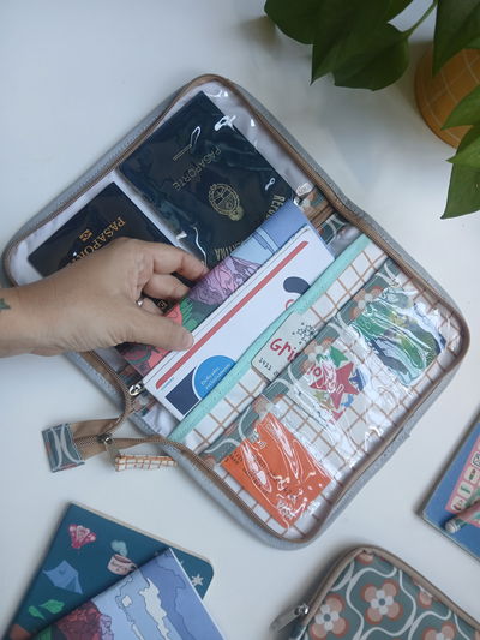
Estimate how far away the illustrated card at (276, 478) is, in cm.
38.5
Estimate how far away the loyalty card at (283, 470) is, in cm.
38.5
